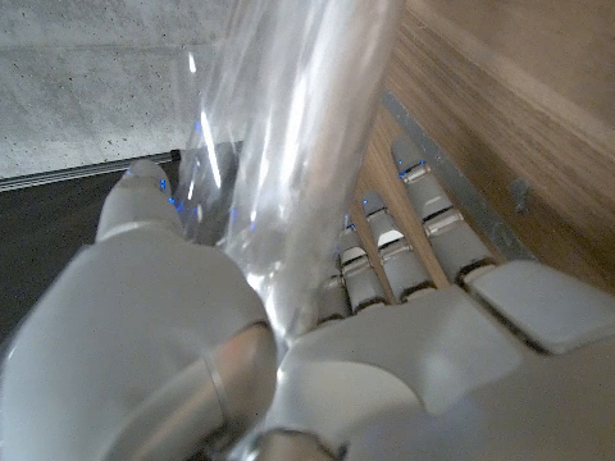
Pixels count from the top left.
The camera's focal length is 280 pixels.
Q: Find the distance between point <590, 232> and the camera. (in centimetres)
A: Approximately 13.9 centimetres
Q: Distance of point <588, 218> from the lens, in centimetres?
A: Approximately 13.8 centimetres
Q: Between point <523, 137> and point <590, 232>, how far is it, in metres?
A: Approximately 0.063 metres
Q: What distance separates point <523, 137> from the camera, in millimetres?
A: Approximately 169 millimetres
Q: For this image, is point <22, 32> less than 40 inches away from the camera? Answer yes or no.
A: Yes
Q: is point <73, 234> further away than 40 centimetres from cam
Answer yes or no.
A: Yes
